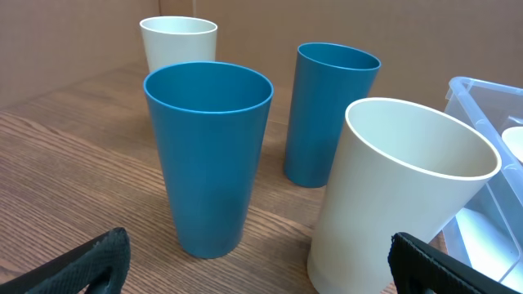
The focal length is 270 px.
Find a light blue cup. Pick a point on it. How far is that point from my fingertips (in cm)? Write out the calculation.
Where the fingertips would meet: at (259, 241), depth ≈ 9.5 cm
Light blue cup: at (209, 96), depth ≈ 23.8 cm
Forward = object depth − fingertip depth = 23.8 − 9.5 = 14.3 cm
Right of the fingertips ≈ -4.6 cm
Down from the fingertips ≈ -7.9 cm
Distance = √(forward² + right² + down²) = √(14.3² + (-4.6)² + (-7.9)²) = 17.0 cm
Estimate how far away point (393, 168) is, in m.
0.141
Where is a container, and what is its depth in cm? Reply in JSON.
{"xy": [484, 231], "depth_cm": 32.2}
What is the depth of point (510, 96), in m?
0.362
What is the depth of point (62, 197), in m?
0.299
